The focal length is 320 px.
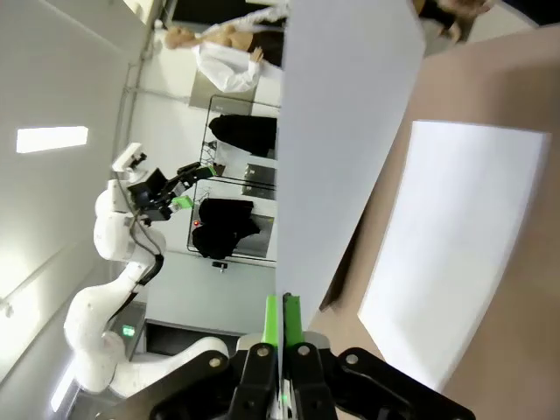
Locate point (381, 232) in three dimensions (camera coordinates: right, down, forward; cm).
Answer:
(14.3, 1.7, 44.4)

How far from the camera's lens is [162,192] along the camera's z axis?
58.6 cm

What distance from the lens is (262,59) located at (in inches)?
71.56

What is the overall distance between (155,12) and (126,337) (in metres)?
4.914

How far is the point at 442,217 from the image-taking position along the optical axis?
30.9 cm

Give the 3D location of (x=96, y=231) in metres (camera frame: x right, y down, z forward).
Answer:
(-0.418, 0.024, 0.627)

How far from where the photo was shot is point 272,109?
4.170 meters

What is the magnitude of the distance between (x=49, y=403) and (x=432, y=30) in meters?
4.646

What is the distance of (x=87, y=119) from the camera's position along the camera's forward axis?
279.9 centimetres

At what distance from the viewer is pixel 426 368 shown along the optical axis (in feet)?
0.930

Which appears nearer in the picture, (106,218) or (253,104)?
(106,218)

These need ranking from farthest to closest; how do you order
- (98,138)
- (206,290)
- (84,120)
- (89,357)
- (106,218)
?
1. (206,290)
2. (98,138)
3. (84,120)
4. (89,357)
5. (106,218)

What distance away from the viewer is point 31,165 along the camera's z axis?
6.443 feet

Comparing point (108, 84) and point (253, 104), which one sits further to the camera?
point (253, 104)

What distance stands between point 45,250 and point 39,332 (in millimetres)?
788

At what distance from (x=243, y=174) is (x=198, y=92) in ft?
4.401

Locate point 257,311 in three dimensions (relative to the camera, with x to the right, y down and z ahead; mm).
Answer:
(-397, 1474, 4960)

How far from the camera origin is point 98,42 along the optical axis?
8.282 feet

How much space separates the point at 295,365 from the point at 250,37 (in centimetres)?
218.7

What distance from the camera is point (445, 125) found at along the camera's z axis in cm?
31.7

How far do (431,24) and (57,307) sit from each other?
160.88 inches

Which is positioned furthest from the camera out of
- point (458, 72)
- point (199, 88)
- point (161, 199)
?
point (199, 88)

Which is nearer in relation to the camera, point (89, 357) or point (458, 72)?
point (458, 72)
